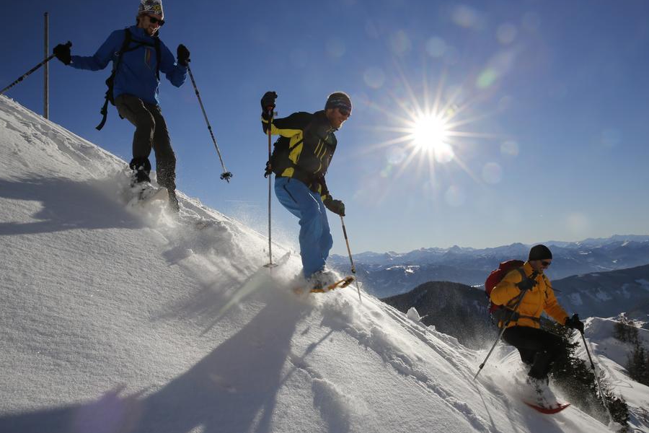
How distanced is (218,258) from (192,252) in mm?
327

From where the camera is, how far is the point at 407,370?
2.97 m

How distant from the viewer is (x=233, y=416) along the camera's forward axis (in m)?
1.71

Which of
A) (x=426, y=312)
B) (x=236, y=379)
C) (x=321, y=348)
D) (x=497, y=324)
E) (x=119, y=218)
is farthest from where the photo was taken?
(x=426, y=312)

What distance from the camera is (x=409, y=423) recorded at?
7.13ft

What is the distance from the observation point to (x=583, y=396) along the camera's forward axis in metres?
6.21

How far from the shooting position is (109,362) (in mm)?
1684

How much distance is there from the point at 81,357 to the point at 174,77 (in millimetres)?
4459

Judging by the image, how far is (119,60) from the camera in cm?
439

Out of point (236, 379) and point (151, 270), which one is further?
point (151, 270)

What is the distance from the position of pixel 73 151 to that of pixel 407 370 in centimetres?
594

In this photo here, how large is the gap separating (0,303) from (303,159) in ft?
9.92

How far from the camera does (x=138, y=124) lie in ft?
14.2

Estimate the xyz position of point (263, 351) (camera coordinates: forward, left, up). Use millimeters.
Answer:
(2403, 437, -972)

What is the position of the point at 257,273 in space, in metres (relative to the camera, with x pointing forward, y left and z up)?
(3.79, 0.76, -0.65)

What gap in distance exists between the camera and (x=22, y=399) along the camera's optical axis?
1.32m

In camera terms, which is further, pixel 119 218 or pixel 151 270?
pixel 119 218

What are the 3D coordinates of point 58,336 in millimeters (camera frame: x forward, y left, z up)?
(1686, 1318, -597)

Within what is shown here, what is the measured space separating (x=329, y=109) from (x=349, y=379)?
3.17m

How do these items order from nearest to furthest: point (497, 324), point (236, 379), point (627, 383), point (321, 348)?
point (236, 379), point (321, 348), point (497, 324), point (627, 383)

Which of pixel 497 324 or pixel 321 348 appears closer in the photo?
pixel 321 348

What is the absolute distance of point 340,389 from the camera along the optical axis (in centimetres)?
223

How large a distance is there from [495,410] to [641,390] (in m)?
58.5
